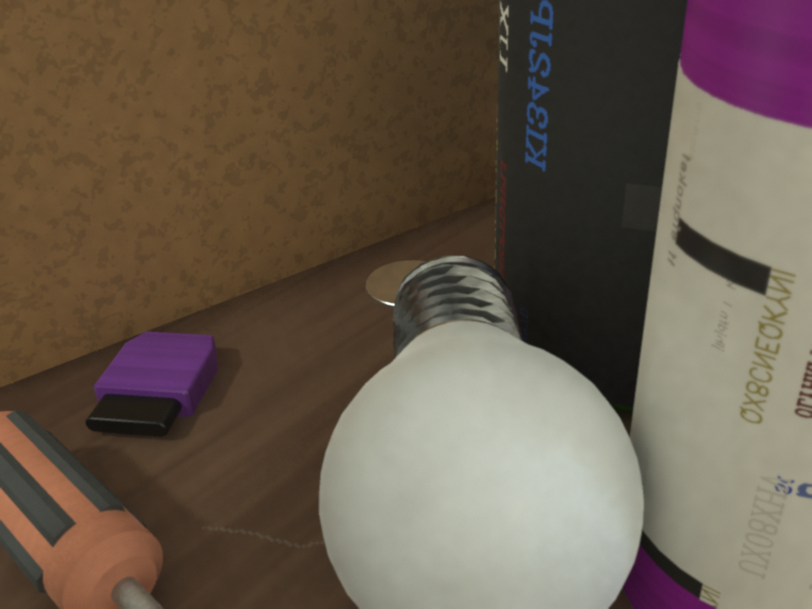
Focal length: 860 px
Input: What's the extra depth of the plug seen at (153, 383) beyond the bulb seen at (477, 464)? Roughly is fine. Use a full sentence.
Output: The additional distance from the camera to the plug seen at (153, 383), beyond the bulb seen at (477, 464), is 0.08 metres.
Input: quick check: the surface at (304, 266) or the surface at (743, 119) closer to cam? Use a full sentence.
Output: For the surface at (304, 266) versus the surface at (743, 119), closer to the camera is the surface at (743, 119).
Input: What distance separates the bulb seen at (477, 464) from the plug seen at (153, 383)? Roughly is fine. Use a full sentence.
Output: Taking depth into account, the bulb seen at (477, 464) and the plug seen at (153, 383) are 0.11 metres apart.
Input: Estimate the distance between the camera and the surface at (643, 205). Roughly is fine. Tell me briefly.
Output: The scene depth at the surface at (643, 205) is 0.16 metres.
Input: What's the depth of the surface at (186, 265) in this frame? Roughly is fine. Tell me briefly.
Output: The surface at (186, 265) sits 0.22 metres from the camera.
